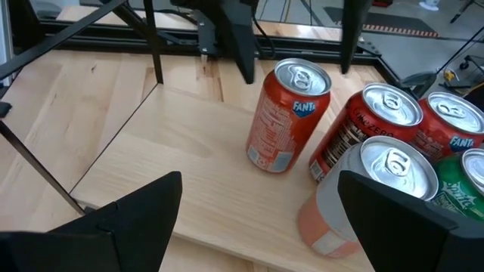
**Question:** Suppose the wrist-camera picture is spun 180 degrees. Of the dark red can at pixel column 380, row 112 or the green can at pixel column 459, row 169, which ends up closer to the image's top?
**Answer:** The green can.

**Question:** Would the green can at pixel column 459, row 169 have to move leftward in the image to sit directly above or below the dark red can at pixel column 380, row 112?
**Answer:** Yes.

